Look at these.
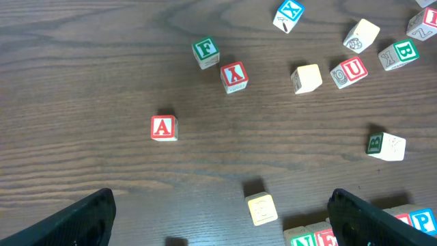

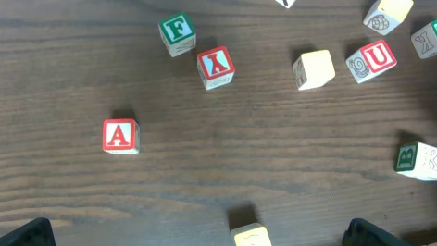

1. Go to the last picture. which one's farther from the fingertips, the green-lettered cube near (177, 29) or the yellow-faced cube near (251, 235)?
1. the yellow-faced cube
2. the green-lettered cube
2. the green-lettered cube
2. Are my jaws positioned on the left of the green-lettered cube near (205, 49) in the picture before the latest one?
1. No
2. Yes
1. No
